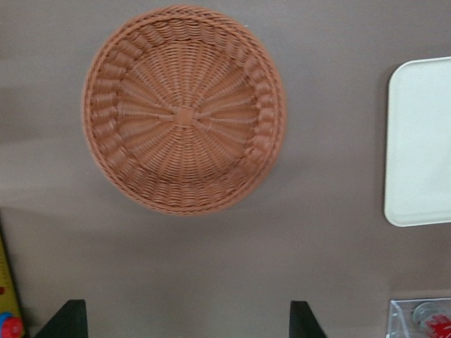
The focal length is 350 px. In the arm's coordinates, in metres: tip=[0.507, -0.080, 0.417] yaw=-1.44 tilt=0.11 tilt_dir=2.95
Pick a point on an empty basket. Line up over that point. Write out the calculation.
Empty basket: at (183, 110)
Going straight down, the gripper lands at: (216, 160)
Gap right in the image ≈ -0.050 m
Gap up in the image ≈ 0.079 m
Image right, in the arm's axes = (cos(yaw), sin(yaw)) = (cos(-1.44), sin(-1.44)) = (0.130, -0.991)
Image up, in the arm's axes = (-sin(yaw), cos(yaw)) = (0.991, 0.130)
Move = gap right * image right + gap up * image up = -0.050 * (0.130, -0.991) + 0.079 * (0.991, 0.130) = (0.072, 0.060) m
Target = tip + move = (0.507, -0.080) + (0.072, 0.060) = (0.579, -0.020) m
Distance to move = sqrt(0.072^2 + 0.060^2) = 0.094 m
Lined up before moving (within 0.02 m)? 0.094 >= 0.02, so no
